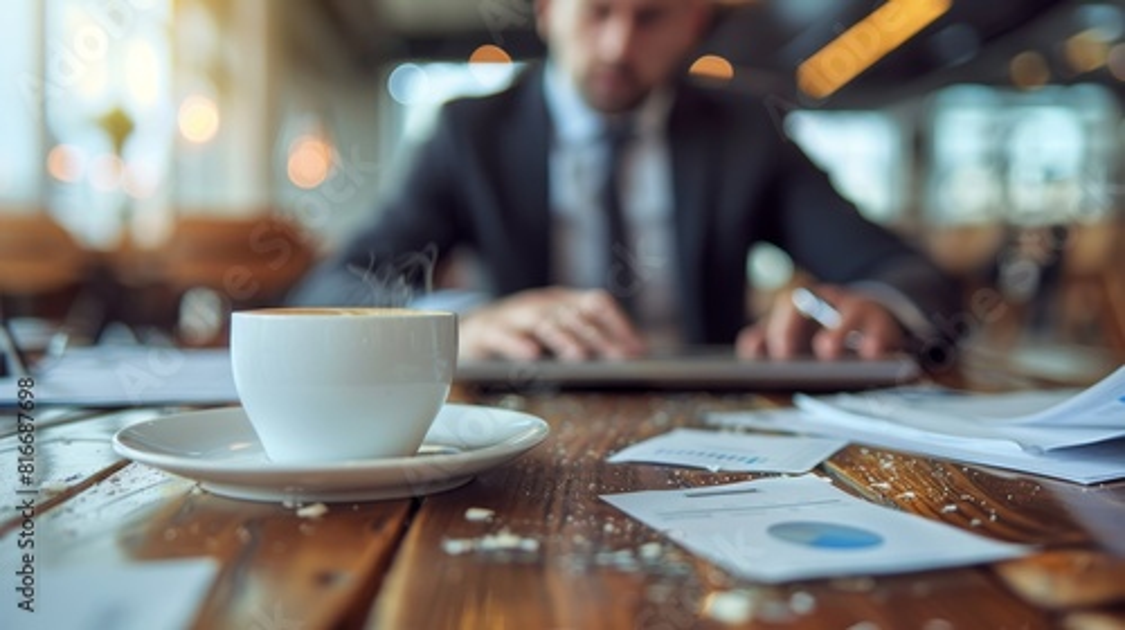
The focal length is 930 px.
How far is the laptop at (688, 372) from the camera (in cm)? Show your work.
Endpoints: (456, 372), (919, 372)
True size ≈ 32.1 cm
Apparent size = 919 - 456 = 463 px
Distance from the camera = focal length × true size / apparent size = 930 × 32.1 / 463 = 64.5 cm
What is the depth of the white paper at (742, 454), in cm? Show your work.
Endpoints: (607, 461), (846, 442)
True size ≈ 10.1 cm
Apparent size = √((846 - 607)² + (461 - 442)²) = 240 px
Distance from the camera = focal length × true size / apparent size = 930 × 10.1 / 240 = 39.1 cm
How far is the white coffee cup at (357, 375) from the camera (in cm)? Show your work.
Endpoints: (230, 364), (456, 364)
True size ≈ 7.5 cm
Apparent size = 456 - 230 = 226 px
Distance from the camera = focal length × true size / apparent size = 930 × 7.5 / 226 = 30.9 cm
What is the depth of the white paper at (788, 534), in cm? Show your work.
Endpoints: (603, 497), (1026, 553)
True size ≈ 11.6 cm
Apparent size = √((1026 - 603)² + (553 - 497)²) = 427 px
Distance from the camera = focal length × true size / apparent size = 930 × 11.6 / 427 = 25.3 cm
